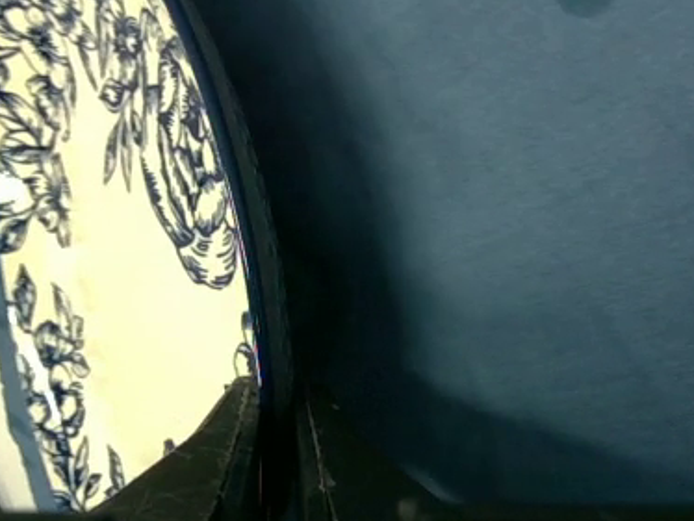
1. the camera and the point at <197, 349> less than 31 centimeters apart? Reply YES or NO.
YES.
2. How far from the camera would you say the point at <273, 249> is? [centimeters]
Approximately 13.7 centimeters.
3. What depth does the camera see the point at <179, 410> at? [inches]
Approximately 8.5 inches.
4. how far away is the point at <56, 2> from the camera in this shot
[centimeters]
Approximately 21.5 centimeters.
